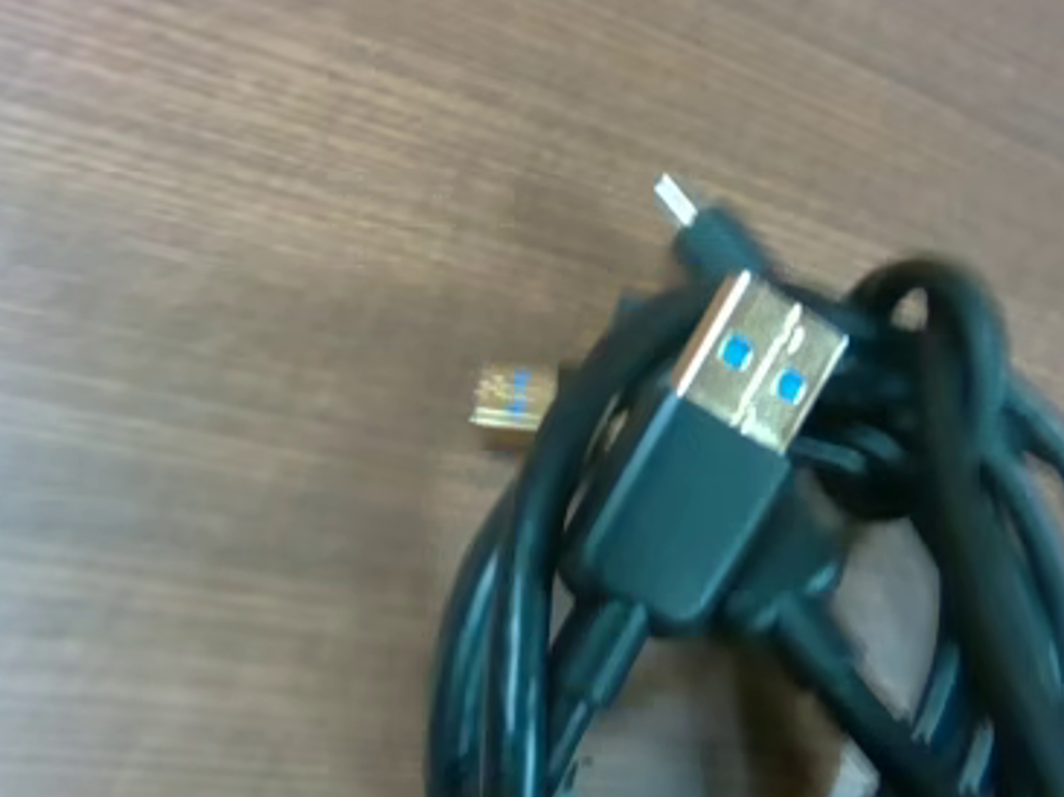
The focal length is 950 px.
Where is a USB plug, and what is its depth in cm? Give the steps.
Position in the image: (693, 475)
Opposite edges: (620, 597), (793, 304)
Size in pixels = √((793 − 620)² + (597 − 304)²) = 340 px
True size ≈ 4.3 cm
Depth = focal length × true size ÷ size in pixels = 950 × 4.3 ÷ 340 = 12.0 cm
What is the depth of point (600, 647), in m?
0.109
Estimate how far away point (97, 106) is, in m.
0.149
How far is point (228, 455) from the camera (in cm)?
14.4
